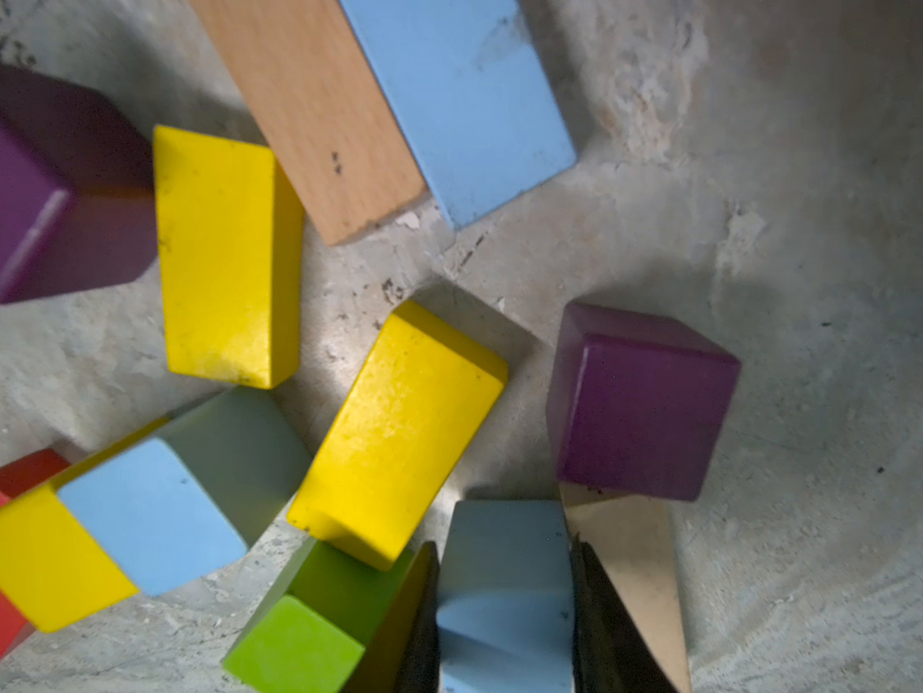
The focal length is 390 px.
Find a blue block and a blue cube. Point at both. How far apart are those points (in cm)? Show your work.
Blue block: pixel (450, 53), depth ≈ 7.0 cm
Blue cube: pixel (176, 506), depth ≈ 8.0 cm
Difference across the image ≈ 9.9 cm
Depth difference = 8.0 - 7.0 = 1.0 cm
Distance = sqrt(difference across the image^2 + depth difference^2) = sqrt(9.9^2 + 1.0^2) = 10.0 cm
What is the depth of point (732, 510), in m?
0.113
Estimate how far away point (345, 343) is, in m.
0.102
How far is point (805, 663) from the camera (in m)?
0.129
